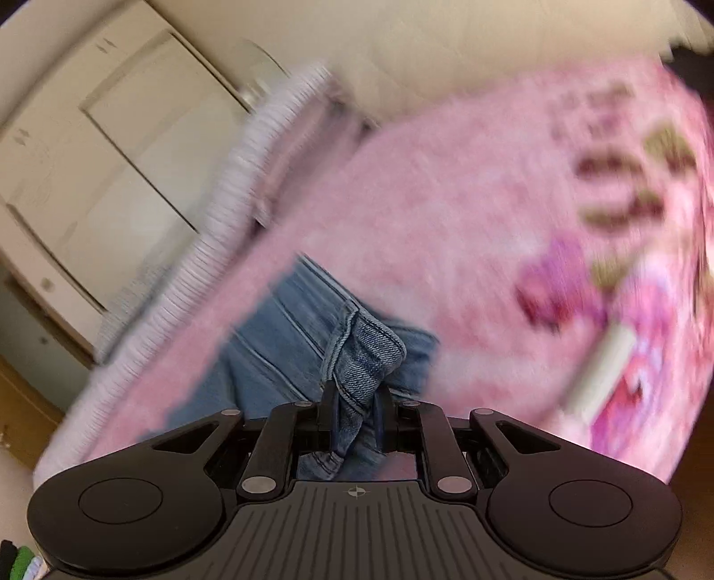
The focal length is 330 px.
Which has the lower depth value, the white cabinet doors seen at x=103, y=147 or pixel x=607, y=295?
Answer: Pixel x=607, y=295.
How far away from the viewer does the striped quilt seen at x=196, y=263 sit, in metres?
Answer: 0.782 meters.
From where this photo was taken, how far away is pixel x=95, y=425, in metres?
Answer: 0.762 meters.
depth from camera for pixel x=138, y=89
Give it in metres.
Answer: 1.484 meters.
